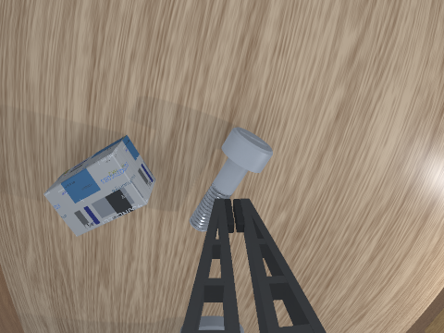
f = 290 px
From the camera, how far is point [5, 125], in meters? Looking through the camera, point [5, 125] is about 0.234 meters away.
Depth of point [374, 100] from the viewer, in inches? Point [374, 100] sits 9.4 inches from the camera.
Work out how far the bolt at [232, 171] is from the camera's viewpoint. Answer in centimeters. The bolt at [232, 171] is at a depth of 23.2 centimeters.
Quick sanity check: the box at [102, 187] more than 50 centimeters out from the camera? no
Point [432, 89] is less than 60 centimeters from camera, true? yes
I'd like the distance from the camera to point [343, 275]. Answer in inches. Point [343, 275] has a depth from the camera of 12.9 inches.
